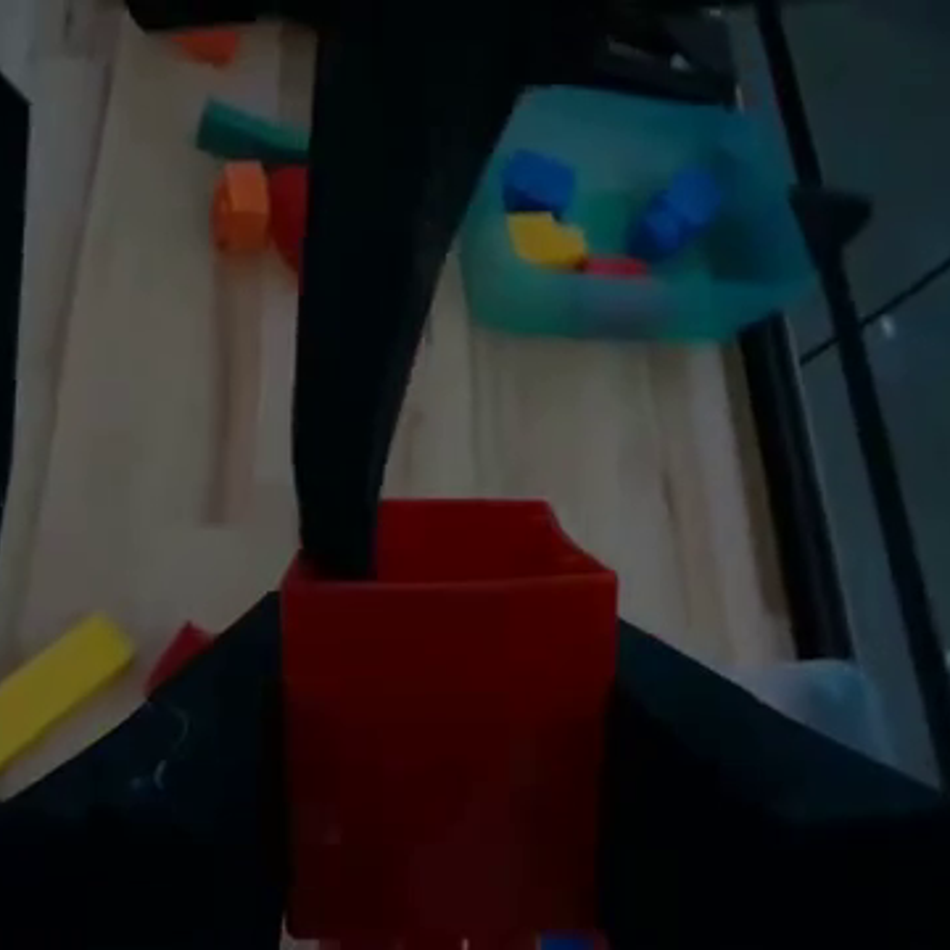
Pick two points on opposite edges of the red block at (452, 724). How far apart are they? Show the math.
Physical span ≈ 3.1 cm
Edge pixels: (286, 724), (602, 724)
Span in pixels = 602 − 286 = 316 px
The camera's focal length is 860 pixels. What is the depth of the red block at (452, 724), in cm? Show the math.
Distance = focal length × physical span ÷ span in pixels = 860 × 3.1 ÷ 316 = 8.4 cm
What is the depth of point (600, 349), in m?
0.490
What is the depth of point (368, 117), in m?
0.076
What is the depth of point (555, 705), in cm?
8.1
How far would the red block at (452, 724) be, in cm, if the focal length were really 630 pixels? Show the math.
Distance = focal length × physical span ÷ span in pixels = 630 × 3.1 ÷ 316 = 6.2 cm
